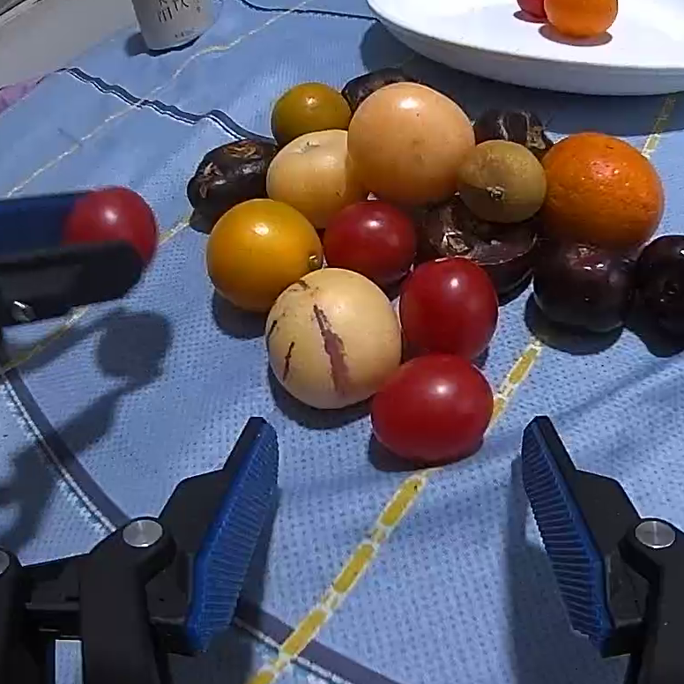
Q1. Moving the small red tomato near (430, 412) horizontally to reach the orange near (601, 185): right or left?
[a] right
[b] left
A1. a

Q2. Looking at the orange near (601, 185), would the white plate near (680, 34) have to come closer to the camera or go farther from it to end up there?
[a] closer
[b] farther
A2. a

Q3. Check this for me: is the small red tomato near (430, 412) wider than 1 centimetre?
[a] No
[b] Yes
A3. b

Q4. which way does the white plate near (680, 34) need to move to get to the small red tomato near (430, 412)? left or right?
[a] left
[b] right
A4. a

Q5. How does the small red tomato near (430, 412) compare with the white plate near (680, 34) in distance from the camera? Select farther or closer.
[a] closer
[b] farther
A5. a

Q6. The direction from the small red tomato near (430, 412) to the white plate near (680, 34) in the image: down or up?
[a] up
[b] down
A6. a

